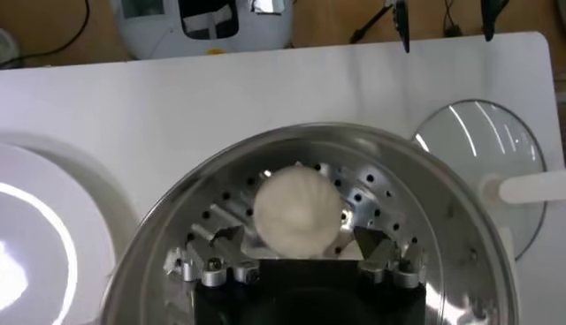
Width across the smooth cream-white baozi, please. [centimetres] I'd say 7.4 cm.
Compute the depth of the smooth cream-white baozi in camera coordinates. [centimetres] 22.0 cm from the camera.
